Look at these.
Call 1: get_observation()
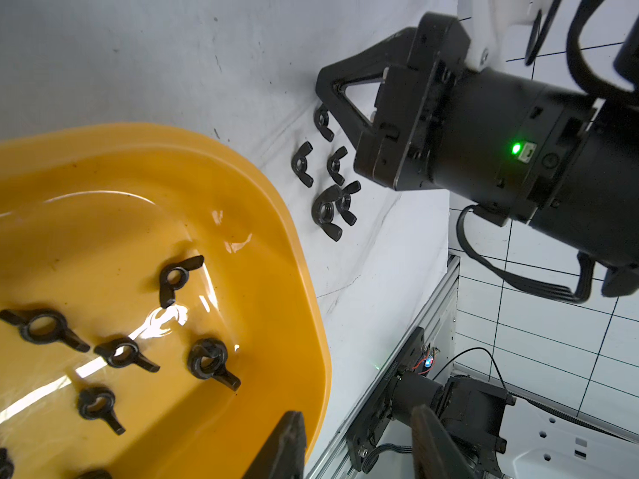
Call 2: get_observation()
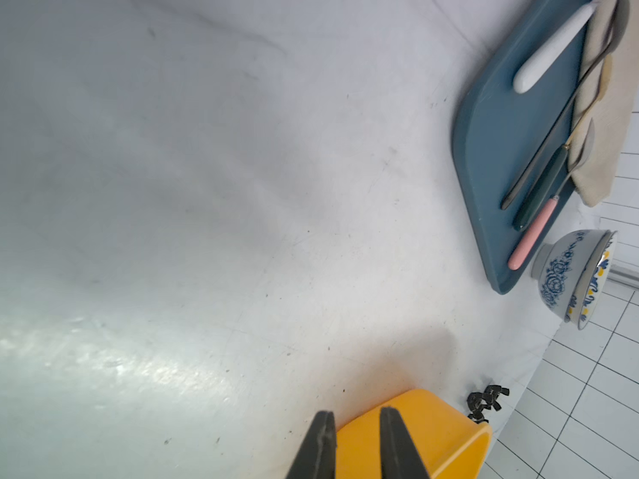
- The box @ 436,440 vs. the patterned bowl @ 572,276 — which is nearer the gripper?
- The box.
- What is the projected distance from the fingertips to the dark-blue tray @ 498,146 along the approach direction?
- 165 millimetres.
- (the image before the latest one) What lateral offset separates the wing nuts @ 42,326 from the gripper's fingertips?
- Left by 109 millimetres.
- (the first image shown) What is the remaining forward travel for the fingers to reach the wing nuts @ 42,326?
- 20 millimetres.
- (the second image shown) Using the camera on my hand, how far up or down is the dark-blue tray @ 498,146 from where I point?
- Up by 59 millimetres.
